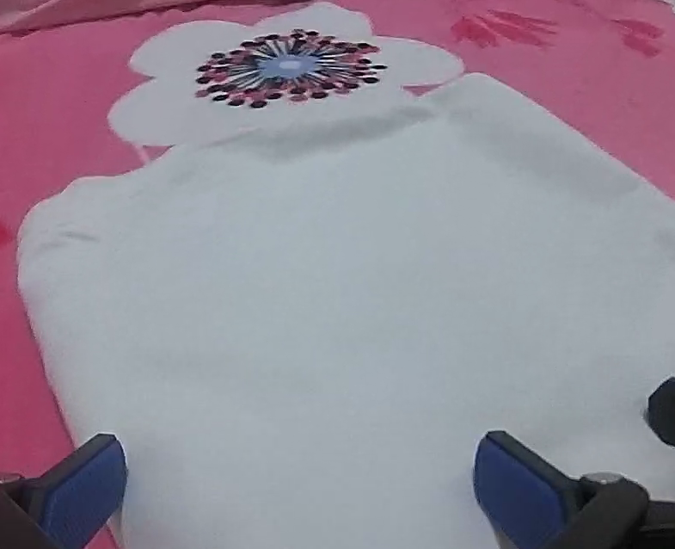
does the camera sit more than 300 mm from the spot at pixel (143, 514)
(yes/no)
No
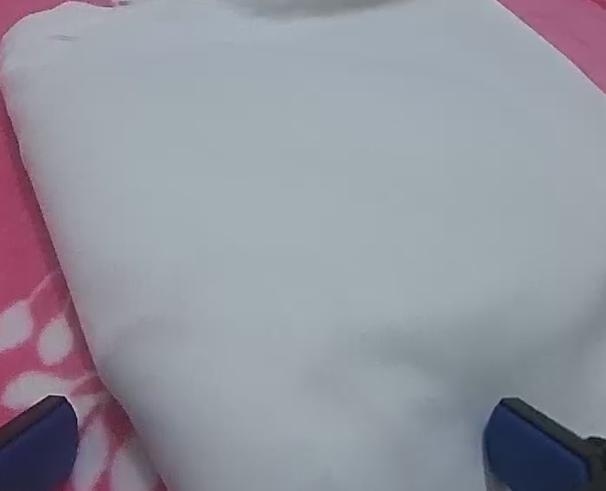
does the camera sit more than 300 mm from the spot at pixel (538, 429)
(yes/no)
No
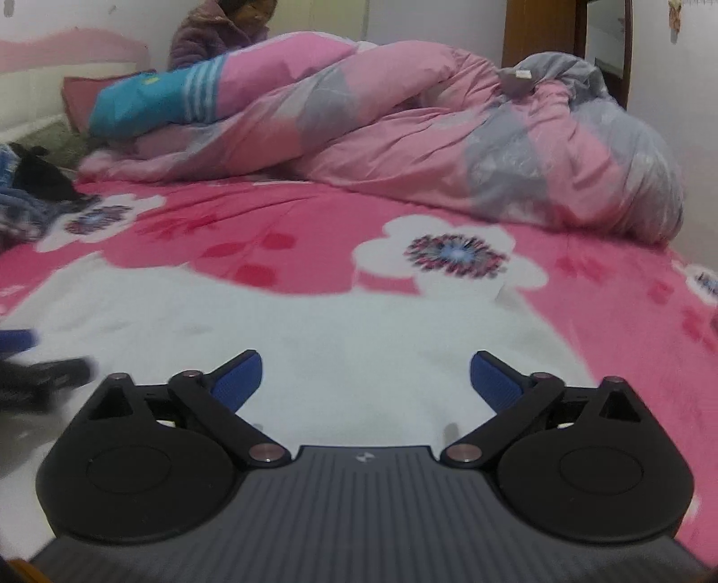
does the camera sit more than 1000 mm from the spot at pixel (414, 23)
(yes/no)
Yes
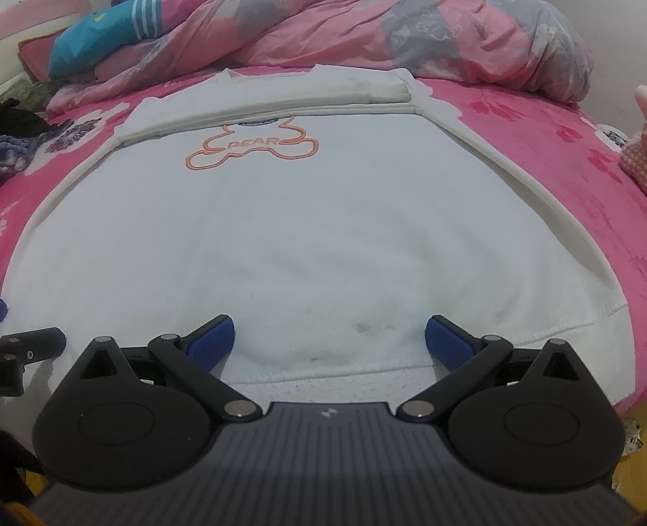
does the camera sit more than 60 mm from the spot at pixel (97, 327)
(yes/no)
Yes
